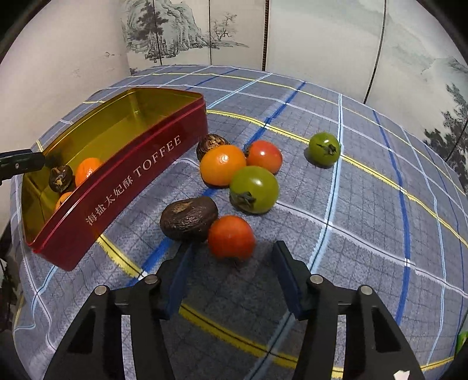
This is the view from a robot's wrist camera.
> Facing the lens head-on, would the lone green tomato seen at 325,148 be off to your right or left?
Left
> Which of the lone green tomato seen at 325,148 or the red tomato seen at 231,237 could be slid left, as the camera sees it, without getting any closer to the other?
The red tomato
